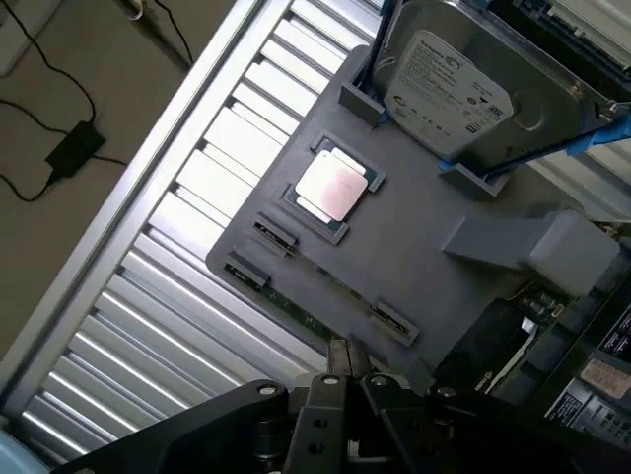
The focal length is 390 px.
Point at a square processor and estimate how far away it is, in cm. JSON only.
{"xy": [329, 183], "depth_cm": 28.1}
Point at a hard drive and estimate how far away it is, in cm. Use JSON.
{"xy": [463, 83], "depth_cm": 18.6}
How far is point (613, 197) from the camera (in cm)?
30.2
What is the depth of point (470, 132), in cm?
22.5
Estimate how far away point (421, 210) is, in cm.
29.5
